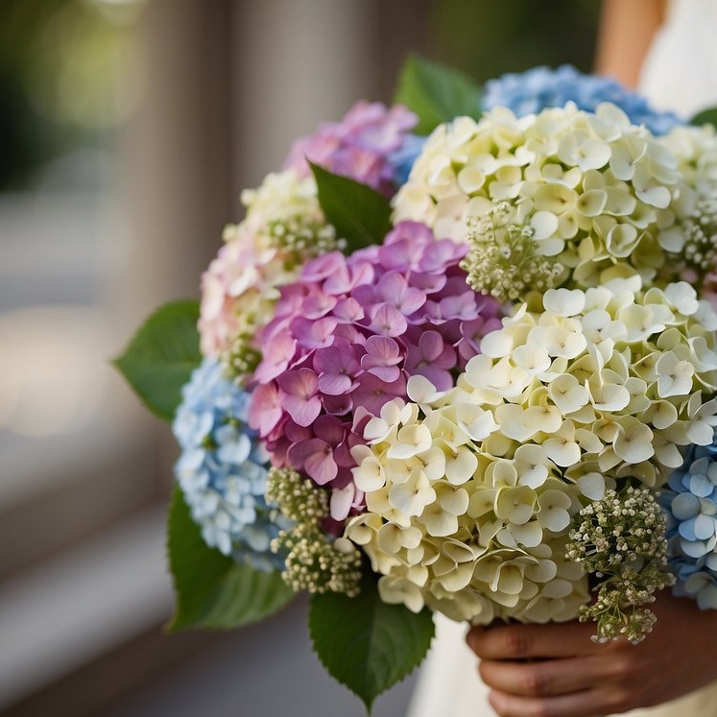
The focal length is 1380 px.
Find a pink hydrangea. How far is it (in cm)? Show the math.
Pixel: (362, 346)
Edge pixels: (266, 446), (460, 244)
Apparent size = sqrt((460 - 266)^2 + (446 - 244)^2) = 280 px
Physical size: about 13.4 cm
Distance from the camera = focal length * physical size / apparent size = 1380 * 13.4 / 280 = 66.0 cm
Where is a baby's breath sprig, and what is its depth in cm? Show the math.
Pixel: (621, 561)
Edge pixels: (621, 637), (623, 488)
Apparent size = sqrt((623 - 621)^2 + (637 - 488)^2) = 149 px
Physical size: about 6.8 cm
Distance from the camera = focal length * physical size / apparent size = 1380 * 6.8 / 149 = 63.0 cm
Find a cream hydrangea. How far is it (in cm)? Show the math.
Pixel: (534, 448)
Edge pixels: (380, 585), (702, 301)
Apparent size = sqrt((702 - 380)^2 + (585 - 301)^2) = 429 px
Physical size: about 19.7 cm
Distance from the camera = focal length * physical size / apparent size = 1380 * 19.7 / 429 = 63.4 cm
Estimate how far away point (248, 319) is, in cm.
71.9
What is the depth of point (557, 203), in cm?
68.3
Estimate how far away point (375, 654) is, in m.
0.705
